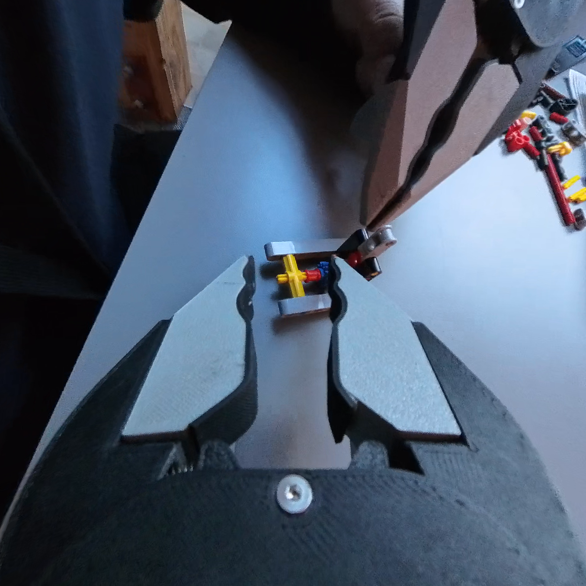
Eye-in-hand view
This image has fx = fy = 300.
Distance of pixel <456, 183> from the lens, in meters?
0.219 m

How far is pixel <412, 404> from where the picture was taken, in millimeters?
69 mm

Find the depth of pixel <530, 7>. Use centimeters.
13.2 cm

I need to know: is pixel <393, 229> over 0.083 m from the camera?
yes

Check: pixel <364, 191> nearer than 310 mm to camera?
yes

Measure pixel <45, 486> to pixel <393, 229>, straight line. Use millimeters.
194 mm

